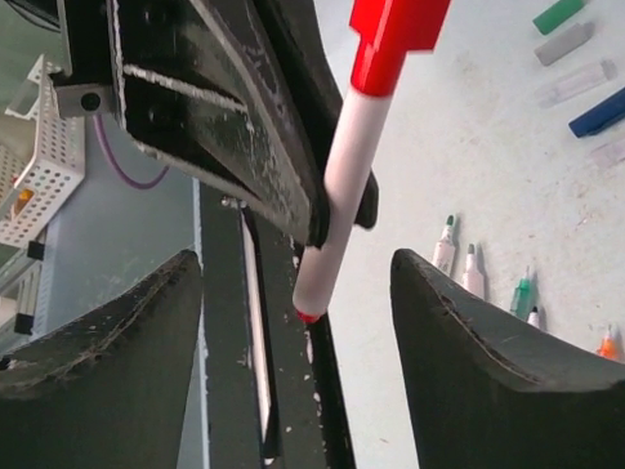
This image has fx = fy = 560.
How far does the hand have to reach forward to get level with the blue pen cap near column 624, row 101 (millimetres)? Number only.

153

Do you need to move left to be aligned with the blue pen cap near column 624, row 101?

nope

